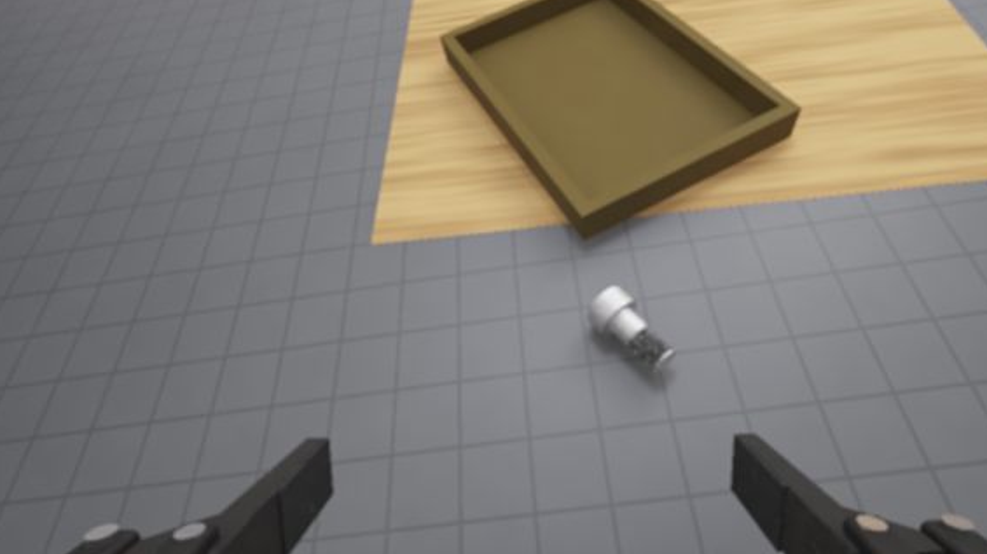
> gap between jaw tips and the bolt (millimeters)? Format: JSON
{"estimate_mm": 78}
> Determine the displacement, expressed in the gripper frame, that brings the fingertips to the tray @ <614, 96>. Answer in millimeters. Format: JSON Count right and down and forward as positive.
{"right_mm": 46, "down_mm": -132, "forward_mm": 171}
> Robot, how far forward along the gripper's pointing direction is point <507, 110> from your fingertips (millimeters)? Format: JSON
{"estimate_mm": 153}
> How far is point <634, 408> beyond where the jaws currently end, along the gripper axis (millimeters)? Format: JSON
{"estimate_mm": 59}
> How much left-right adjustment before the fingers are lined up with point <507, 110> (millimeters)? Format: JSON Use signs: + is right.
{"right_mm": -13}
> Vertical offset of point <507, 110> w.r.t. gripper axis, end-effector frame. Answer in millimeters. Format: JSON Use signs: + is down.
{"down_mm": -120}
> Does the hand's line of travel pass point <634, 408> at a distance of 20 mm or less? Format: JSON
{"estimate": false}
